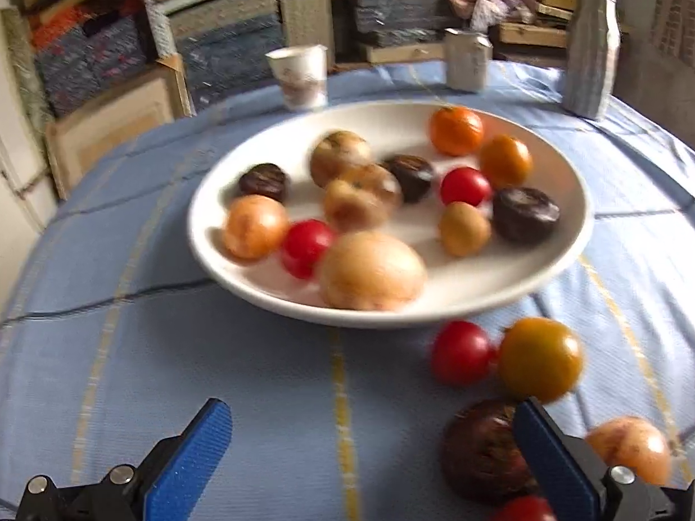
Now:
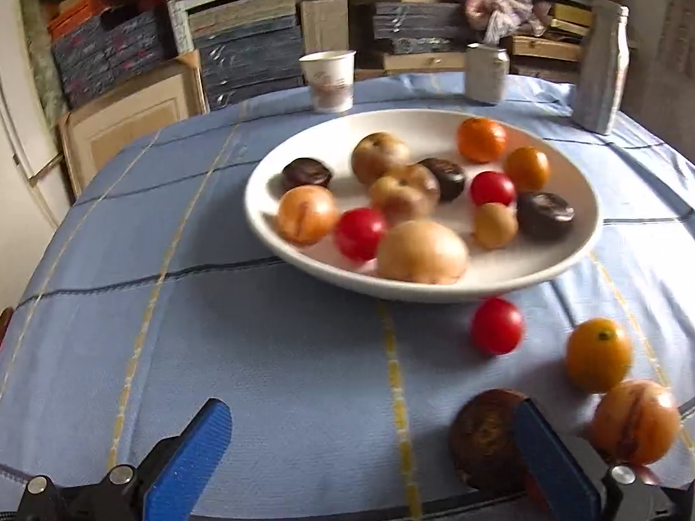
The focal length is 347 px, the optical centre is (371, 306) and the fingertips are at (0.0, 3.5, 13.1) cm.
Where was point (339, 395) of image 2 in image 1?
[281, 434]
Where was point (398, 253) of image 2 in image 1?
[338, 272]
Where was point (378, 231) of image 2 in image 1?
[322, 246]
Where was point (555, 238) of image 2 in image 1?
[536, 240]
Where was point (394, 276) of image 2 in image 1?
[331, 301]
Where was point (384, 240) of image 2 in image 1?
[325, 257]
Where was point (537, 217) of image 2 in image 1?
[515, 216]
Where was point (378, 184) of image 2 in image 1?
[330, 189]
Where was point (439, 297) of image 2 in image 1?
[385, 323]
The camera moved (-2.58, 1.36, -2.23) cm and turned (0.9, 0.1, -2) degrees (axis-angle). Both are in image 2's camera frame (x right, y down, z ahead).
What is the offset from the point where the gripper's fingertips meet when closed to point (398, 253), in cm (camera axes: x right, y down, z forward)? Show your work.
Match in image 1: (338, 272)
Lens distortion: small
With the camera's turn undone = (338, 272) rotated by (-0.9, -0.1, 2) degrees = (339, 276)
Shift in x = 339 − 398 = -59 px
Pixels from centre = 339 − 371 = -32 px
Depth = (focal length × move right − pixels from centre × move ahead) / shift = (347 × (-2.58) − (-32) × (-2.23)) / (-59) = (-895.26 − 71.36) / (-59) = -966.62 / (-59) = 16.4 cm
Right of the camera = (x − centre x) × depth / focal length = (398 − 371) × 16.4 / 347 = 1.3 cm
Down from the camera = (y − centre y) × depth / focal length = (253 − 306) × 16.4 / 347 = -2.5 cm
Offset = (right, down, depth) − fingertips = (1.3, -2.5, 16.4) − (0.0, 3.5, 13.1) = (1.3, -6.0, 3.3) cm
Between the fingers? no
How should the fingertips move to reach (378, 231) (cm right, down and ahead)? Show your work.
Match in image 1: (322, 246)
Lens distortion: small
With the camera's turn undone = (322, 246) rotated by (-0.9, -0.1, 2) degrees = (324, 250)
Shift in x = 324 − 378 = -54 px
Pixels from centre = 324 − 371 = -47 px
Depth = (focal length × move right − pixels from centre × move ahead) / shift = (347 × (-2.58) − (-47) × (-2.23)) / (-54) = (-895.26 − 104.81) / (-54) = -1000.07 / (-54) = 18.5 cm
Right of the camera = (x − centre x) × depth / focal length = (378 − 371) × 18.5 / 347 = 0.4 cm
Down from the camera = (y − centre y) × depth / focal length = (231 − 306) × 18.5 / 347 = -4.0 cm
Offset = (right, down, depth) − fingertips = (0.4, -4.0, 18.5) − (0.0, 3.5, 13.1) = (0.4, -7.5, 5.4) cm
Between the fingers? no
